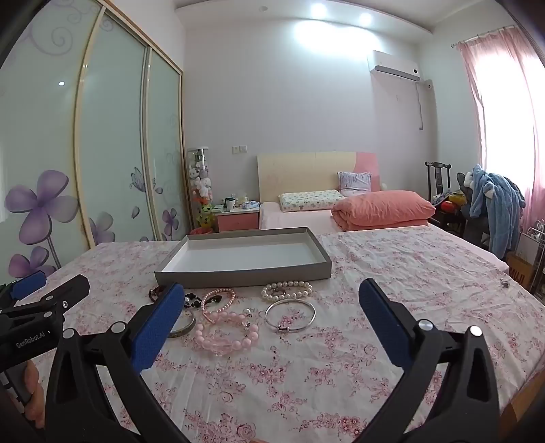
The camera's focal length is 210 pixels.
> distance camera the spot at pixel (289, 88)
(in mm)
Roughly 2122 mm.
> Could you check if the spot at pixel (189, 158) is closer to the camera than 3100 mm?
Yes.
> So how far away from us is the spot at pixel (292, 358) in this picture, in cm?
Roughly 20 cm.
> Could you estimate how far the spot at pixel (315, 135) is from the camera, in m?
Roughly 2.28 m.
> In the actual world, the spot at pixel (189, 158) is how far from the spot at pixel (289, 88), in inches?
Roughly 56 in.
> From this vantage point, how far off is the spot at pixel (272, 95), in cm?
Roughly 214 cm.
